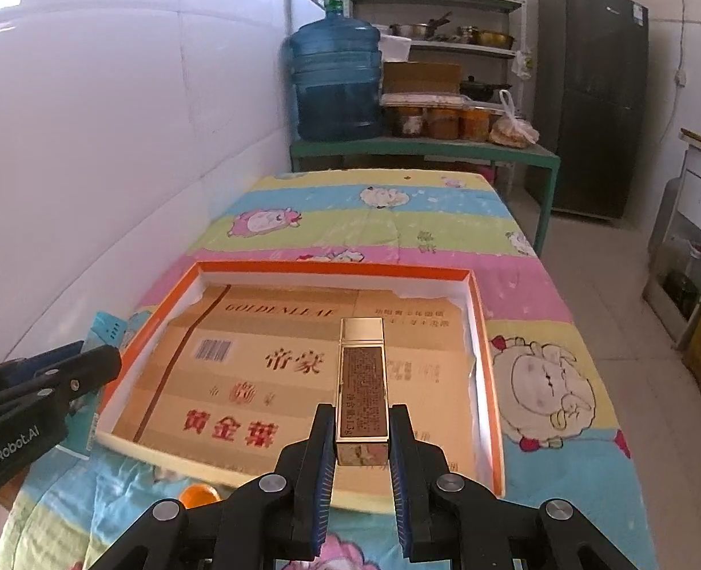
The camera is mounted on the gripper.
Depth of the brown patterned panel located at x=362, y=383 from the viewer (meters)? About 0.12 m.
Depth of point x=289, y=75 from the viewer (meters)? About 0.93 m.
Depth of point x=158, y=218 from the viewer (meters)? About 0.44 m.
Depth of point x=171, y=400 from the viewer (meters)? About 0.25 m.
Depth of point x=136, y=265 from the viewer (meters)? About 0.40 m.
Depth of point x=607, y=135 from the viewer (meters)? About 1.49 m.
